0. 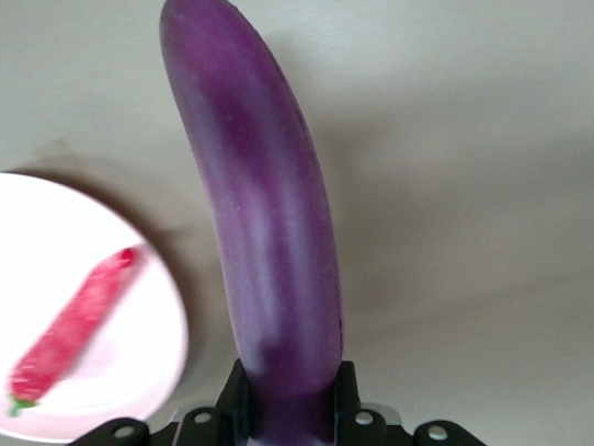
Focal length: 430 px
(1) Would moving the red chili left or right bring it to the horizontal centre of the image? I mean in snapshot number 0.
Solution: Right
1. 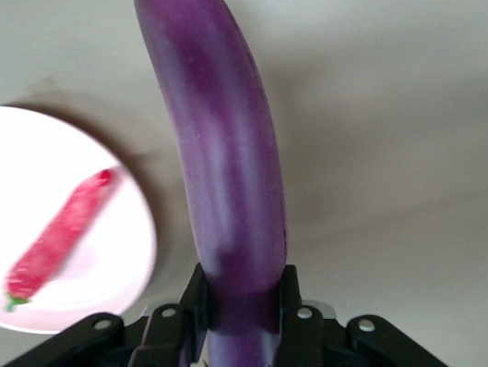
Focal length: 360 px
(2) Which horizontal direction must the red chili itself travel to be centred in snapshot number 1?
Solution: Right
